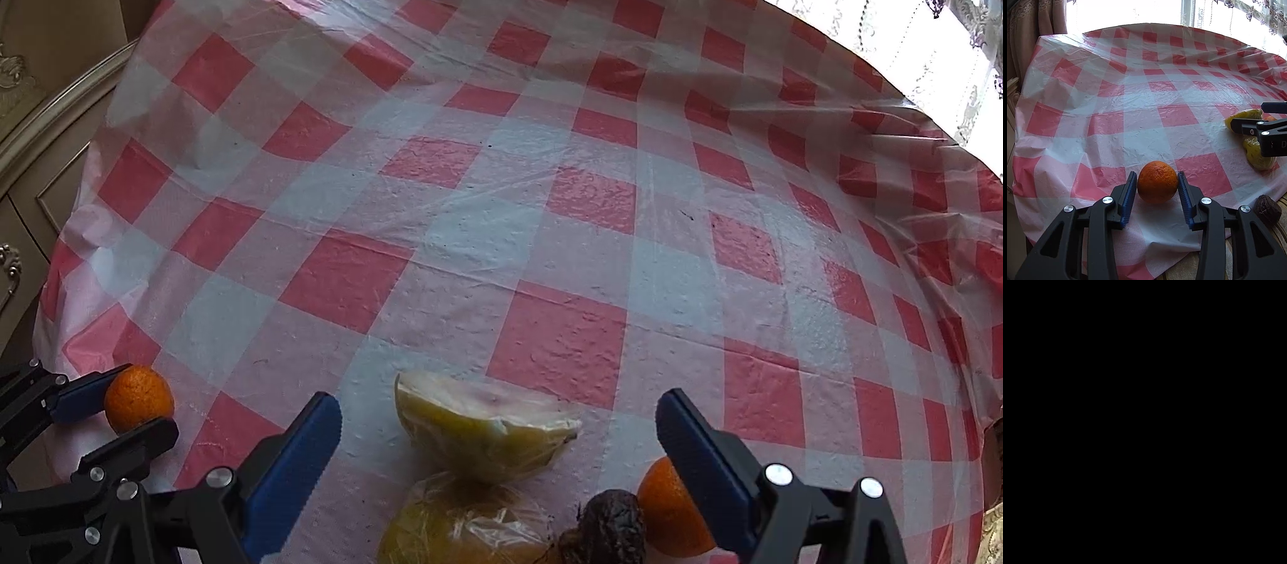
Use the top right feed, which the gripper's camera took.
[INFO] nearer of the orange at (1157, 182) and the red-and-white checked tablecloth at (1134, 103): The orange.
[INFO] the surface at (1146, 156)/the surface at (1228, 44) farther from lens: The surface at (1228, 44).
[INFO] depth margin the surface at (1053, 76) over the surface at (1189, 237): 9.0 cm.
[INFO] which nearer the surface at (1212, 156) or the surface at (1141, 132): The surface at (1212, 156).
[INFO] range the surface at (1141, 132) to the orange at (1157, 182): 9.6 cm.
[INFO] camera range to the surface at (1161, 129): 18.8 cm.
